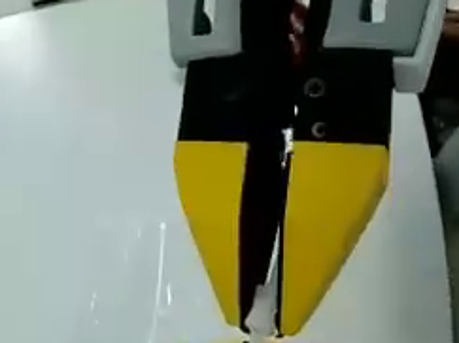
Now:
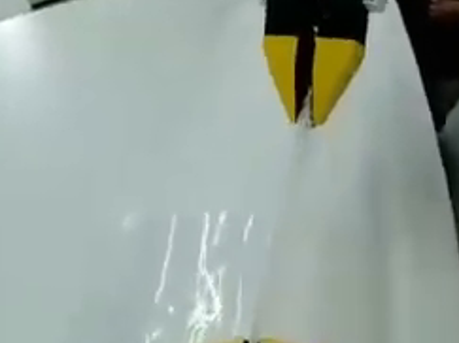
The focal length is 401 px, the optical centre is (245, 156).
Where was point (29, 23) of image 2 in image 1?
[29, 21]
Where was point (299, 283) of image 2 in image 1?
hidden
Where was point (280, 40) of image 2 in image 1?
moved
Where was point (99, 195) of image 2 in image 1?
[90, 198]
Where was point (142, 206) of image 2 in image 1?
[133, 211]
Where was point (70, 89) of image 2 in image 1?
[67, 90]
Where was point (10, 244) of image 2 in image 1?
out of view
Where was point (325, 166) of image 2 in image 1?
hidden
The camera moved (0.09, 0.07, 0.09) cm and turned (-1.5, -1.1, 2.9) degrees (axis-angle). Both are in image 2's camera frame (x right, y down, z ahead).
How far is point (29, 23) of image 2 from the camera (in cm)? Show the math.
In image 1: (29, 21)
Lens distortion: too large to triangulate
Depth ≈ 81.2 cm
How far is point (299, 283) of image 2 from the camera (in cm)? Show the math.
In image 1: hidden, so can't triangulate
Depth ≈ 24.8 cm
